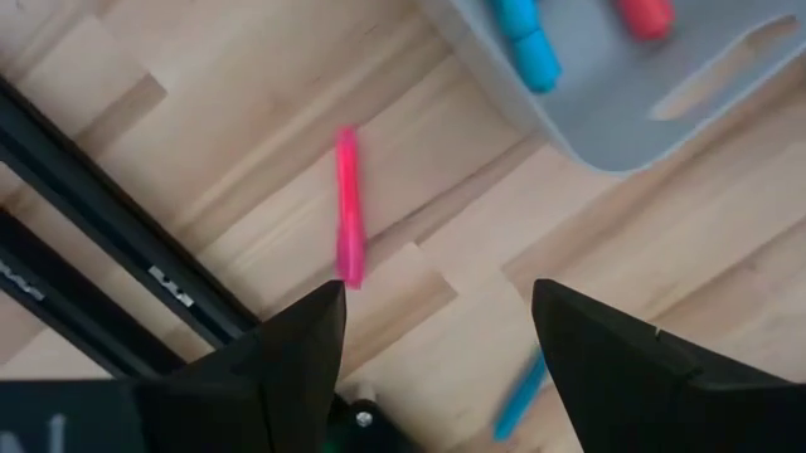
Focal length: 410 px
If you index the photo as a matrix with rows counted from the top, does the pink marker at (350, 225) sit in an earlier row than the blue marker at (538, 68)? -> no
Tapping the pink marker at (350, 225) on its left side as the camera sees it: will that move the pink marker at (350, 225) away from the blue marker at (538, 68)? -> no
